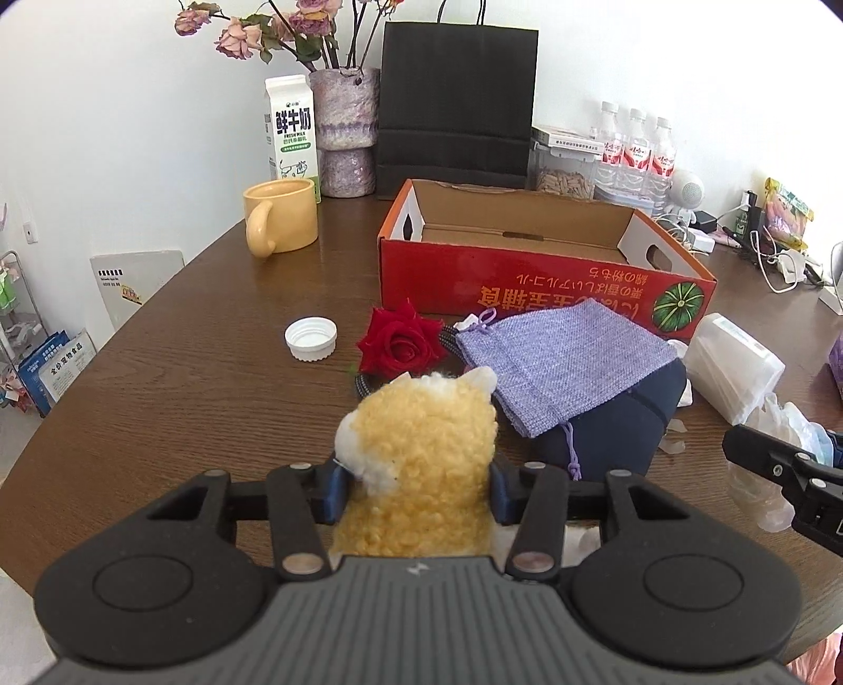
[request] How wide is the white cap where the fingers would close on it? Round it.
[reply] Probably around 4 centimetres.
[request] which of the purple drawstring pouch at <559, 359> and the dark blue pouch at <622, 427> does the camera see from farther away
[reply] The purple drawstring pouch is further.
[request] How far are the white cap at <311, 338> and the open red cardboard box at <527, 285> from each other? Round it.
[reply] Just about 18 centimetres.
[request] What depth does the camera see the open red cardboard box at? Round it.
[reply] About 33 centimetres.
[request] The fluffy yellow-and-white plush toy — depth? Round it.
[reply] Depth: 11 centimetres.
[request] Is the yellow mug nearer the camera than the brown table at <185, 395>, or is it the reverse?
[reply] That's the brown table.
